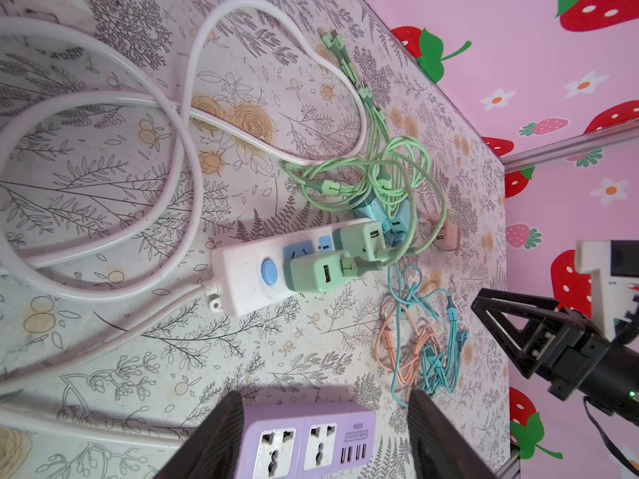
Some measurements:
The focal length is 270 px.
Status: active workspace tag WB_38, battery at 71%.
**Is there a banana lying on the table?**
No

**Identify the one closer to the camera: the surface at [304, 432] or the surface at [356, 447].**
the surface at [304, 432]

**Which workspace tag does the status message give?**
The workspace tag is WB_38.

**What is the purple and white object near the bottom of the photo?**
A power strip

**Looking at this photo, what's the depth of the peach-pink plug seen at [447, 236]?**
429 mm

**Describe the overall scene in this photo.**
Power strips and tangled cables in white, green, blue and orange lie on a surface covered with a botanical print. A black gripper arm reaches in from the right, and dark gripper fingers show at the bottom edge. Behind the surface is a pink covering with strawberries and white flowers.

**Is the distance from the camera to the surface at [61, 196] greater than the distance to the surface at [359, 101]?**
no

